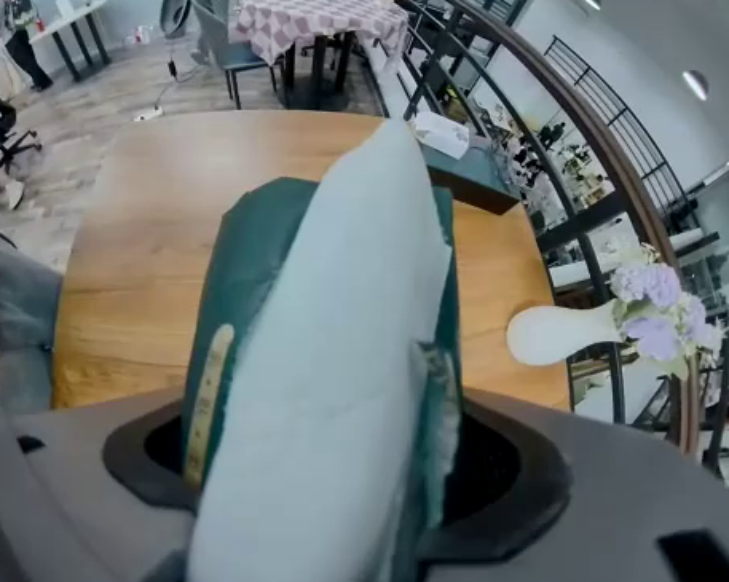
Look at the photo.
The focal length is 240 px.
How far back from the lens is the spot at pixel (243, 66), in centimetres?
about 88.9cm
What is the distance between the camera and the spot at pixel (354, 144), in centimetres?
about 46.9cm
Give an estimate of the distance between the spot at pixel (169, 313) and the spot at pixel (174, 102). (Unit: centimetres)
about 205.0cm
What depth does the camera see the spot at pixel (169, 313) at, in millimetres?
about 297mm
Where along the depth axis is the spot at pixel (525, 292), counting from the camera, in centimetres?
about 49.0cm
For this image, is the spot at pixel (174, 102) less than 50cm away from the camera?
no
